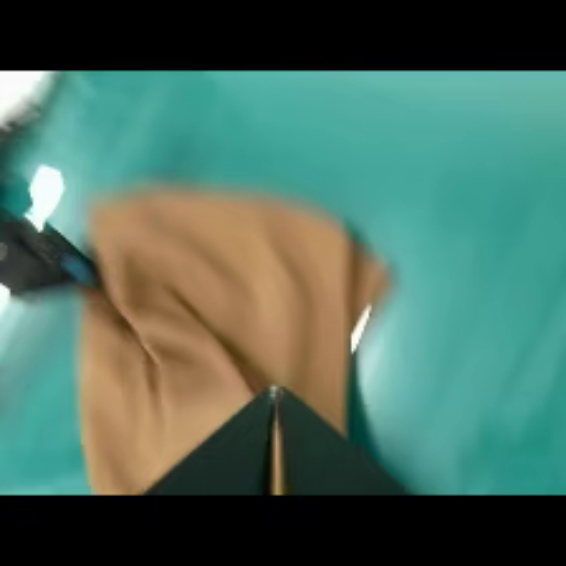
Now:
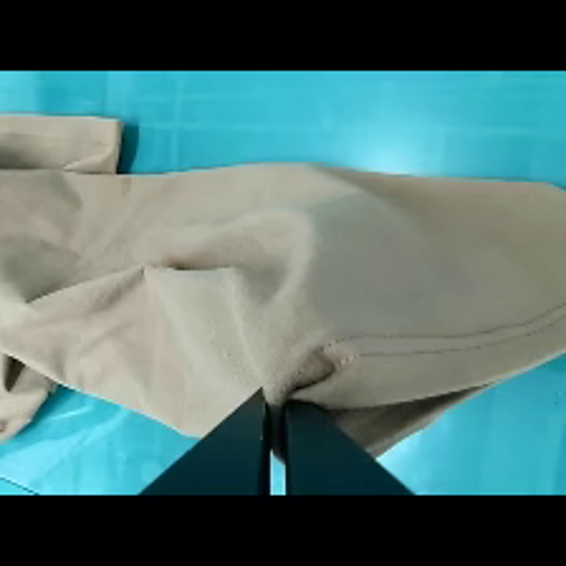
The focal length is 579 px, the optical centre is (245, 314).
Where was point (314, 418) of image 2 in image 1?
on the gripper
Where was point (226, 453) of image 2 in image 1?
on the gripper
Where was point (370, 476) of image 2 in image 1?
on the gripper
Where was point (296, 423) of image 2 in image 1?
on the gripper
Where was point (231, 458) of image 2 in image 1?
on the gripper
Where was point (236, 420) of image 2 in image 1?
on the gripper
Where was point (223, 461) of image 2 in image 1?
on the gripper
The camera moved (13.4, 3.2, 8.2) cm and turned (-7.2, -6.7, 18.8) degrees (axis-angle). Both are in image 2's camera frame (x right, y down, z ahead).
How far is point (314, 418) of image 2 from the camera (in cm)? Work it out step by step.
Match in image 1: it moves with the camera, so can't triangulate
Estimated depth ≈ 14.4 cm
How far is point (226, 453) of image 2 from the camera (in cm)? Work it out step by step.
Match in image 1: it moves with the camera, so can't triangulate
Estimated depth ≈ 12.2 cm
